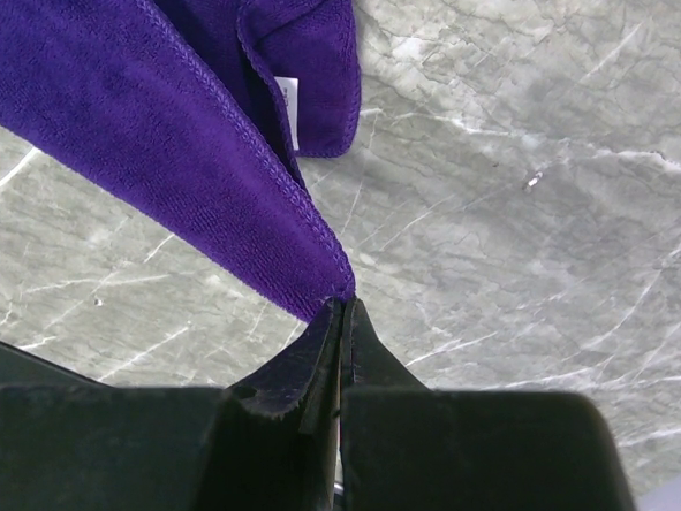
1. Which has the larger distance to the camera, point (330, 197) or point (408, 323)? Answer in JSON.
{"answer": "point (408, 323)"}
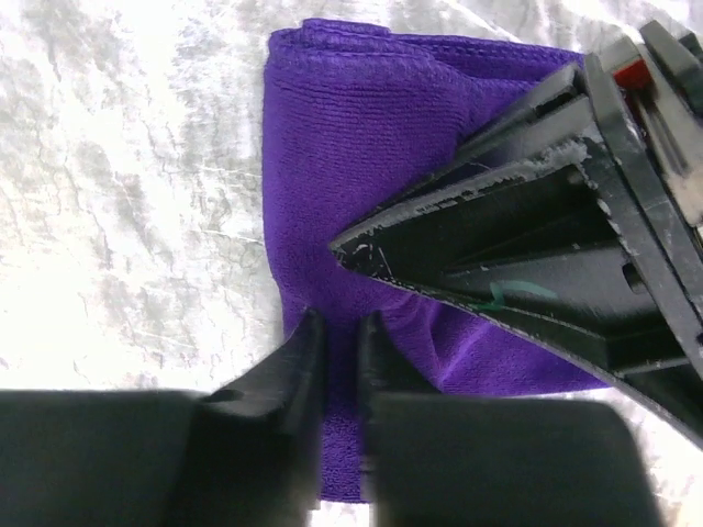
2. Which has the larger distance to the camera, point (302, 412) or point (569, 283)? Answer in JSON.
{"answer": "point (569, 283)"}
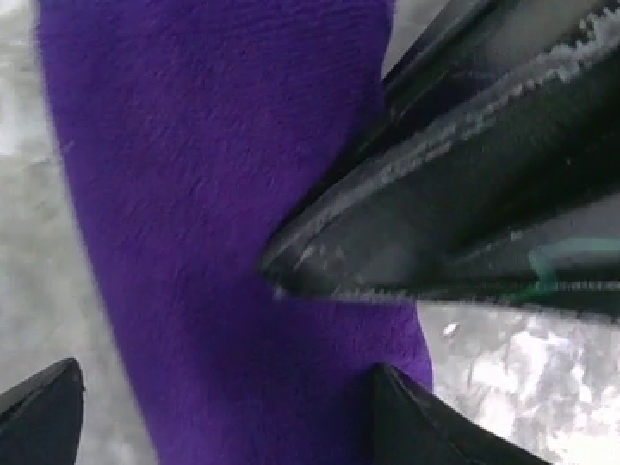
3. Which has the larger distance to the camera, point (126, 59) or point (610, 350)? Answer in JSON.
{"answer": "point (610, 350)"}
